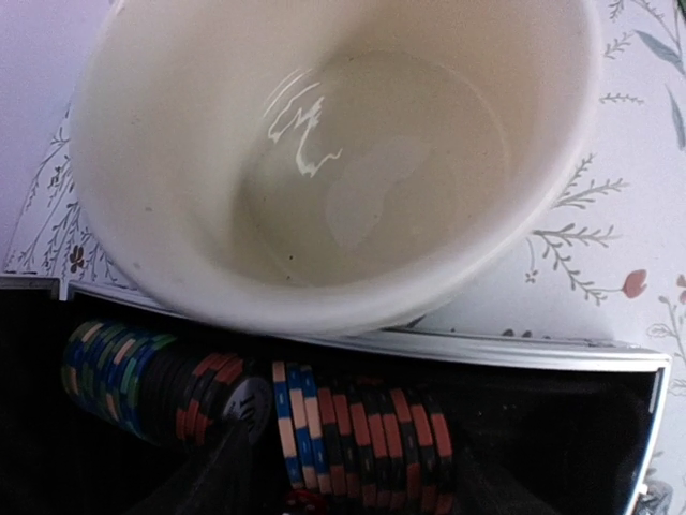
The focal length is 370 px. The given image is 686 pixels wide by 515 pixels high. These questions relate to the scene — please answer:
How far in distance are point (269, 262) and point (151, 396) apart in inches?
2.34

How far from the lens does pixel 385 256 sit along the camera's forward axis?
119mm

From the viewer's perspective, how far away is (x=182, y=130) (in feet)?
0.261

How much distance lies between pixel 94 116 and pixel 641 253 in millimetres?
161

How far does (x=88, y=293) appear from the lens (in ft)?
0.378

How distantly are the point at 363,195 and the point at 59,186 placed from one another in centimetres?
18.6

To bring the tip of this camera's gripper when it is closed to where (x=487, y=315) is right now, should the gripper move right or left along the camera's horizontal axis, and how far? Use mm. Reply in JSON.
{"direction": "right", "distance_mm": 48}

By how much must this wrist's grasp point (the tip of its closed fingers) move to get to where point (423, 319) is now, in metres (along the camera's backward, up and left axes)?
(-0.022, 0.030, -0.027)

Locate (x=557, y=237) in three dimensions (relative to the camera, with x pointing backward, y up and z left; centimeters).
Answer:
(-10.8, 0.5, -7.3)

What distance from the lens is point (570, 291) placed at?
10.5 cm

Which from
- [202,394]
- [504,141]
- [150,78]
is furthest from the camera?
[504,141]

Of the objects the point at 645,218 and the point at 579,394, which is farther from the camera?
the point at 645,218

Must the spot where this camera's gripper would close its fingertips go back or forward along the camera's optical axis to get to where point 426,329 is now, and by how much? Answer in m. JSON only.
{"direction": "forward", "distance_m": 0.022}

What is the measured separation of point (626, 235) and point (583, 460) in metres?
0.076

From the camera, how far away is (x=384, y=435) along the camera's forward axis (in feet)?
0.243

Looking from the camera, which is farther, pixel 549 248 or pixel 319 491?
pixel 549 248

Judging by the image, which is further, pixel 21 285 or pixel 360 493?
pixel 21 285

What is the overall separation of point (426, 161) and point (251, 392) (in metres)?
0.091

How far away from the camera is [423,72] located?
0.393 ft

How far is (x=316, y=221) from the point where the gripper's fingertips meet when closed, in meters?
0.071

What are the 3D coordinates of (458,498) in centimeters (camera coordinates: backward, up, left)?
(-6.3, -5.2, -2.5)

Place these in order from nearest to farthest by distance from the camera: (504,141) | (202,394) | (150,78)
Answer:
1. (150,78)
2. (202,394)
3. (504,141)

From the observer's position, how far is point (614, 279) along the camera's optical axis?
0.101m

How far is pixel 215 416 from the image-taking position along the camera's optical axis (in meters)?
0.088

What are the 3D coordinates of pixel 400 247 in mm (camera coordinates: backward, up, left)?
(-118, 2, -20)

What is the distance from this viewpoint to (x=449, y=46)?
0.105m

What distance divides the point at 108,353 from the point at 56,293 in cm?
4.2
